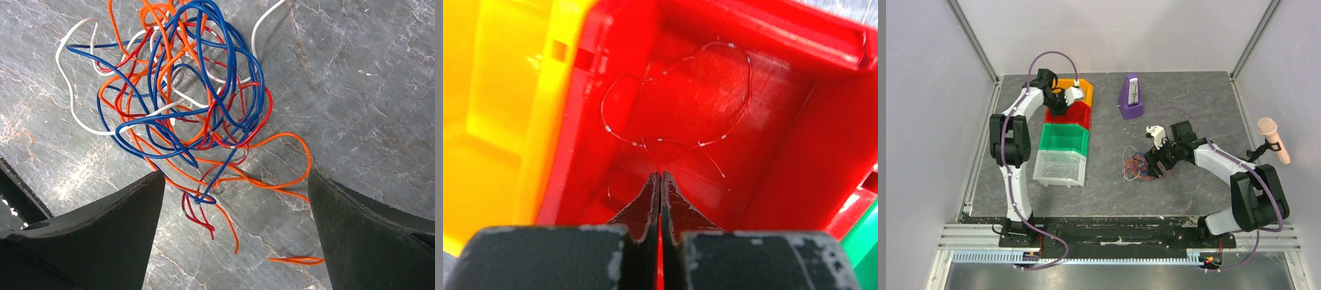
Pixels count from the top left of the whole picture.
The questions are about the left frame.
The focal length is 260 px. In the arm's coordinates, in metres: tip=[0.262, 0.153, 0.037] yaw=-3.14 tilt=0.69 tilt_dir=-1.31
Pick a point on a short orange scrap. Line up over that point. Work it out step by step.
Short orange scrap: at (297, 260)
Spot straight below the gripper: (244, 161)
Error right in the image: about 0.038 m
Error up in the image: about -0.071 m
Image right, in the arm's axes = (cos(yaw), sin(yaw)) = (cos(-3.14), sin(-3.14)) = (-1.000, -0.002)
Image up, in the arm's axes = (-sin(yaw), cos(yaw)) = (0.002, -1.000)
Move = error right * image right + error up * image up = 0.038 * (-1.000, -0.002) + (-0.071) * (0.002, -1.000) = (-0.038, 0.071) m
Goal = tip + move = (0.262, 0.153) + (-0.038, 0.071) = (0.224, 0.224) m
Distance to move = sqrt((-0.038)^2 + 0.071^2) = 0.081 m
Lined up already (within 0.02 m)? 0.081 >= 0.02, so no
